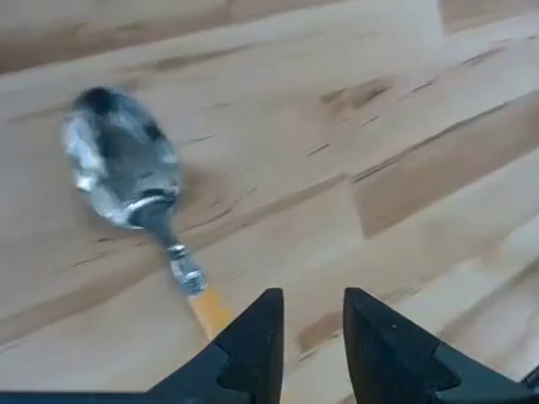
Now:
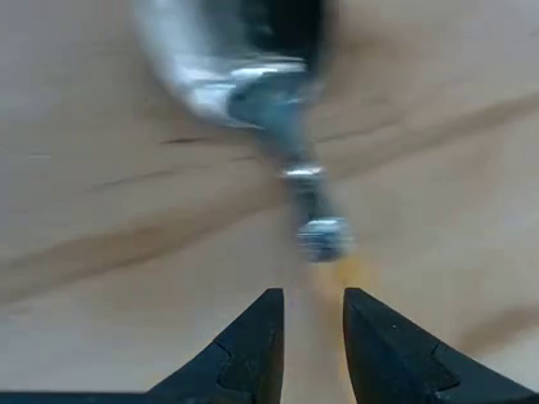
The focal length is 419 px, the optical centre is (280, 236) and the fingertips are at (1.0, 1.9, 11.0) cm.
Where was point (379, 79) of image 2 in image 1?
[212, 194]
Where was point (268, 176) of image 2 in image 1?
[156, 251]
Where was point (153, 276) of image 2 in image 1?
[93, 319]
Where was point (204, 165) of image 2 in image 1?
[117, 251]
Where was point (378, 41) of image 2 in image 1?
[208, 176]
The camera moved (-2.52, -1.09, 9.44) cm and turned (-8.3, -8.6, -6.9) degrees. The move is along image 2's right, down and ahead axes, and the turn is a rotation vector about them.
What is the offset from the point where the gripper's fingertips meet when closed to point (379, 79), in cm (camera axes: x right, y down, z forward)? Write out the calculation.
In image 1: (212, 194)
Lens distortion: small
Without the rotation = (212, 194) rotated by (8.3, 8.6, 6.9) degrees = (284, 128)
Shift in x = 284 - 379 = -95 px
Pixels from centre = 284 - 280 = 4 px
Depth = (focal length * move right - pixels from centre * move ahead) / shift = (419 * (-2.52) - 4 * 9.44) / (-95) = (-1055.88 - 37.76) / (-95) = -1093.64 / (-95) = 11.5 cm
Right of the camera = (x - centre x) * depth / focal length = (379 - 280) * 11.5 / 419 = 2.7 cm
Down from the camera = (y - centre y) * depth / focal length = (79 - 236) * 11.5 / 419 = -4.3 cm
From the fingertips = (right, down, depth) - fingertips = (2.7, -4.3, 11.5) - (1.0, 1.9, 11.0) = (1.7, -6.2, 0.5) cm
Would the fingertips close on that exact spot? no
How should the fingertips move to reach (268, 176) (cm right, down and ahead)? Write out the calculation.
In image 1: (156, 251)
Lens distortion: small
Without the rotation = (156, 251) rotated by (8.3, 8.6, 6.9) degrees = (224, 180)
Shift in x = 224 - 268 = -44 px
Pixels from centre = 224 - 280 = -56 px
Depth = (focal length * move right - pixels from centre * move ahead) / shift = (419 * (-2.52) - (-56) * 9.44) / (-44) = (-1055.88 - (-528.64)) / (-44) = -527.24 / (-44) = 12.0 cm
Right of the camera = (x - centre x) * depth / focal length = (268 - 280) * 12.0 / 419 = -0.3 cm
Down from the camera = (y - centre y) * depth / focal length = (176 - 236) * 12.0 / 419 = -1.7 cm
From the fingertips = (right, down, depth) - fingertips = (-0.3, -1.7, 12.0) - (1.0, 1.9, 11.0) = (-1.3, -3.6, 1.0) cm
Would the fingertips close on that exact spot? no
